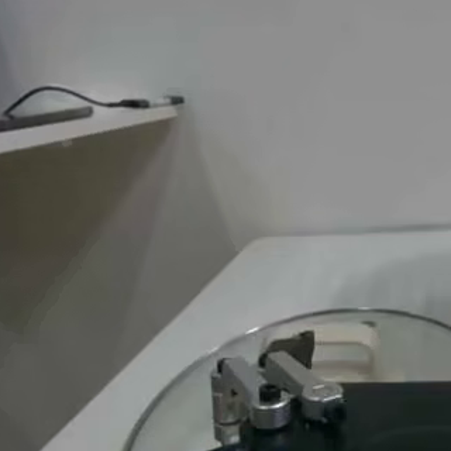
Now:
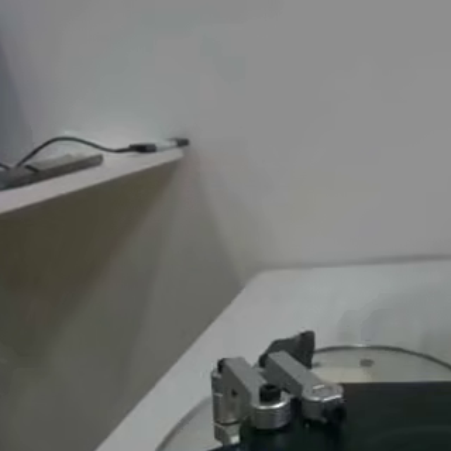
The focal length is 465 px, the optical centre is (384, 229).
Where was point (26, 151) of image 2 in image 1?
[10, 101]
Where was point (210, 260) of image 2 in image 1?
[205, 224]
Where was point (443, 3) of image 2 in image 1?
out of view
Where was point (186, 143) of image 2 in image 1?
[181, 101]
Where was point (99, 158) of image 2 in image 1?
[89, 110]
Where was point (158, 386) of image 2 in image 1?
[150, 346]
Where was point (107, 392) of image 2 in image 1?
[98, 359]
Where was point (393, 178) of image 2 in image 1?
[396, 142]
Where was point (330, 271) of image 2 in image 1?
[329, 237]
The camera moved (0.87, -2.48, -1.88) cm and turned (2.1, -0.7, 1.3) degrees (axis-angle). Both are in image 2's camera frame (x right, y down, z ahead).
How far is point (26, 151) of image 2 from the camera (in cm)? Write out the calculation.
In image 1: (10, 101)
Lens distortion: too large to triangulate
Depth ≈ 75.0 cm
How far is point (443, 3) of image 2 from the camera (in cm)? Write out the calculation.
In image 1: out of view, so can't triangulate
Depth ≈ 60.6 cm
